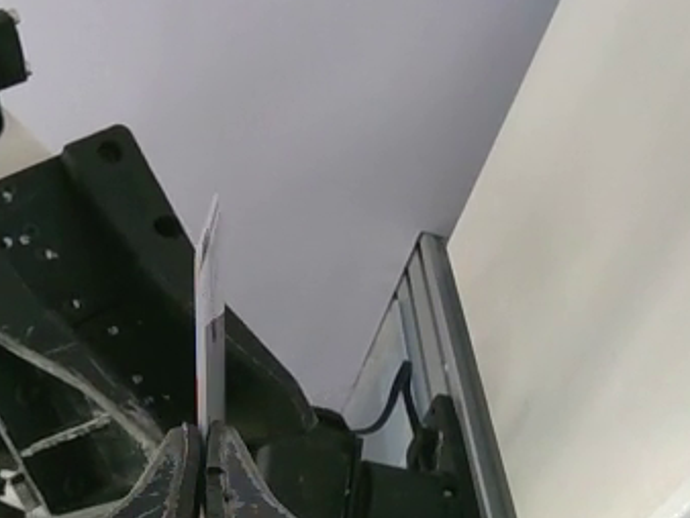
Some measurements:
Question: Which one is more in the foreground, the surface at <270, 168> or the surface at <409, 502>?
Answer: surface at <409, 502>

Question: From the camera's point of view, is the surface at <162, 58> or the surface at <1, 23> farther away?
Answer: surface at <162, 58>

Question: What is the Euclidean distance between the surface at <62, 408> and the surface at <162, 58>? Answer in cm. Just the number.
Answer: 50.5

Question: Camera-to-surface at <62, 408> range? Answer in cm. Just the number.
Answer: 22.3

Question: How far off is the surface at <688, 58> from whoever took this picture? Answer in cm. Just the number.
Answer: 41.7

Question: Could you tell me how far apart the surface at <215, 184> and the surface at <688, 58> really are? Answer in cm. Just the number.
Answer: 43.3

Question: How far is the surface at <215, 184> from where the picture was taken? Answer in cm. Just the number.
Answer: 74.4

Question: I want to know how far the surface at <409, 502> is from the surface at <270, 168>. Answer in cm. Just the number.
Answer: 35.2

